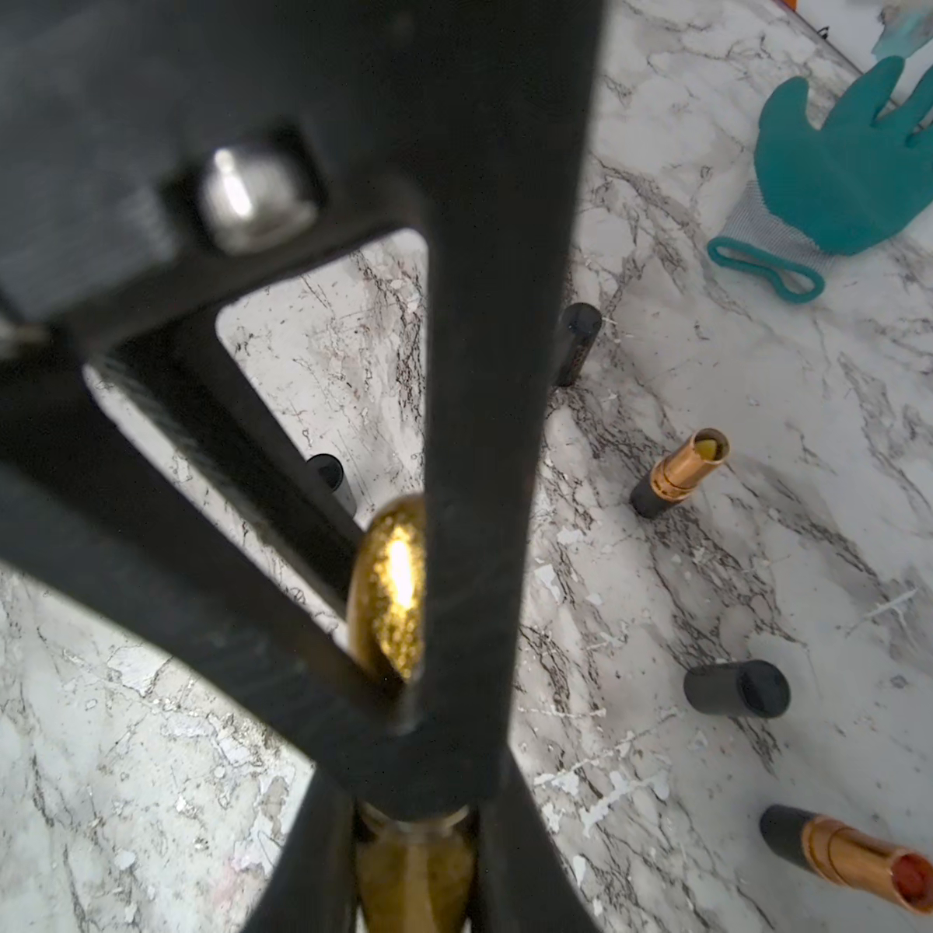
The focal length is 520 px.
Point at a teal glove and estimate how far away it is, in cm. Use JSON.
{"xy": [841, 186], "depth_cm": 33.1}
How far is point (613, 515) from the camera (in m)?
0.273
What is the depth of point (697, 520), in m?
0.270
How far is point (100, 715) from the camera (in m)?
0.244
